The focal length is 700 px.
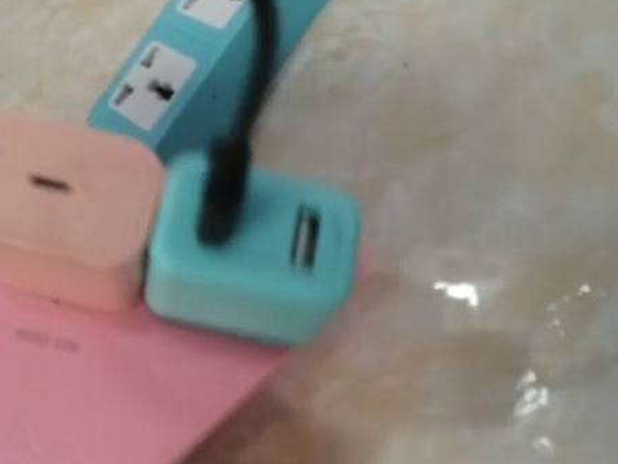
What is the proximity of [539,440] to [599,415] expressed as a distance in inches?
0.72

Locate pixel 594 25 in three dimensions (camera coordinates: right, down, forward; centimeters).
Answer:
(9.8, -7.0, 22.4)

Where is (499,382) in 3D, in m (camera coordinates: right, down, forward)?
(0.056, 0.045, 0.202)

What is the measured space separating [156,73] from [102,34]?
104 millimetres

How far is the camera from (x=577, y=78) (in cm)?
22.1

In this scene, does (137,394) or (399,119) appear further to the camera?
(399,119)

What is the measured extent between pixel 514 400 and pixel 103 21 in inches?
11.26

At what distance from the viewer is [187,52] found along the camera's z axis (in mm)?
269

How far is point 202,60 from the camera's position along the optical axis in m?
0.26

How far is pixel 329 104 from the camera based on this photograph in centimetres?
26.6

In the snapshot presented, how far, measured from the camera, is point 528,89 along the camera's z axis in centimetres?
22.9

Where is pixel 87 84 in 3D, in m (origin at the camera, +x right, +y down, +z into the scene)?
(-0.115, -0.076, 0.346)

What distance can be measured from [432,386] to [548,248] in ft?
0.18

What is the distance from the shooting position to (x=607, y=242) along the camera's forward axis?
200 millimetres

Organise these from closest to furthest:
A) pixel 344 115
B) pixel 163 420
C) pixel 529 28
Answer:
pixel 163 420 → pixel 529 28 → pixel 344 115

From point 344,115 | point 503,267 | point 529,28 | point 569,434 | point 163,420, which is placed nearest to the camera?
point 163,420

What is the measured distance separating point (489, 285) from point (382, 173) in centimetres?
5.7

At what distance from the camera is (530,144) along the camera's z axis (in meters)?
0.22

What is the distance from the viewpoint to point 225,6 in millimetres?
268

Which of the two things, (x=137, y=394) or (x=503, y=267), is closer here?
(x=137, y=394)

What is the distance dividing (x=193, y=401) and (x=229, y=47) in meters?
0.15

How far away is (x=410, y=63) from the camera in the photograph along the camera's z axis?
25.5 centimetres

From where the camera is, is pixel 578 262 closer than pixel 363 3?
Yes
